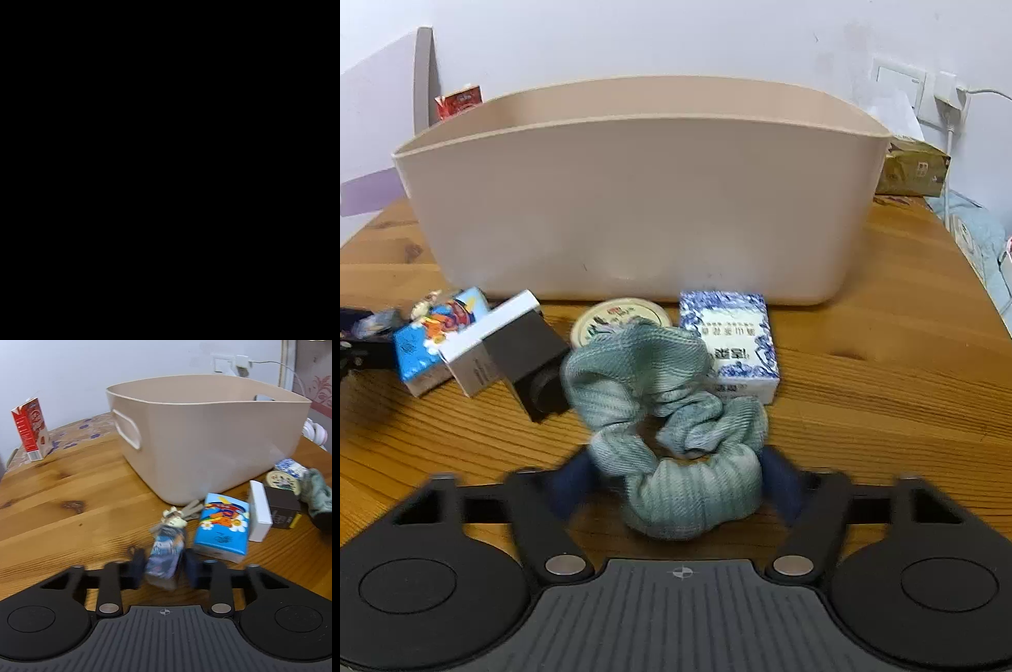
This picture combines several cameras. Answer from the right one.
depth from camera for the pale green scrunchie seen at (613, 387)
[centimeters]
The pale green scrunchie seen at (613, 387) sits about 13 cm away.
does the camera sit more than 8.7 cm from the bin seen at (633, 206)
Yes
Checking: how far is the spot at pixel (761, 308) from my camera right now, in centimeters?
I'd estimate 20 cm.
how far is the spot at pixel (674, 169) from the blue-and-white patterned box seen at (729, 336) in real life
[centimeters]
Approximately 8 cm.
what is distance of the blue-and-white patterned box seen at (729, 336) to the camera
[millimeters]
I'd say 184 mm.
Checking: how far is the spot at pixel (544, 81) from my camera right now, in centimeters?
54 cm from the camera.
